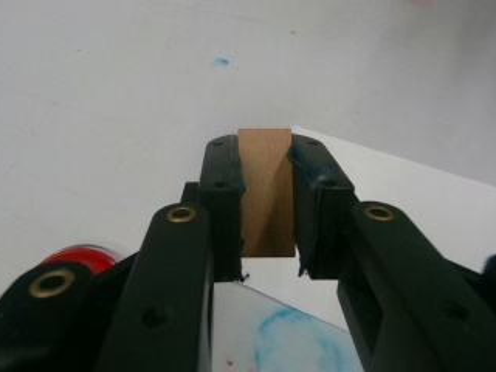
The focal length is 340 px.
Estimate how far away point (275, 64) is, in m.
0.252
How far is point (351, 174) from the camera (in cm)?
21.3
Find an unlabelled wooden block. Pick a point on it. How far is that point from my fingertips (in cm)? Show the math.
Where the fingertips would meet: pixel (259, 171), depth ≈ 10.8 cm
Unlabelled wooden block: pixel (265, 189), depth ≈ 10.1 cm
Forward = object depth − fingertip depth = 10.1 − 10.8 = -0.7 cm
Right of the fingertips ≈ 0.1 cm
Down from the fingertips ≈ 0.6 cm
Total distance = √(forward² + right² + down²) = √((-0.7)² + 0.1² + 0.6²) = 0.9 cm
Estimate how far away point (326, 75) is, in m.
0.242
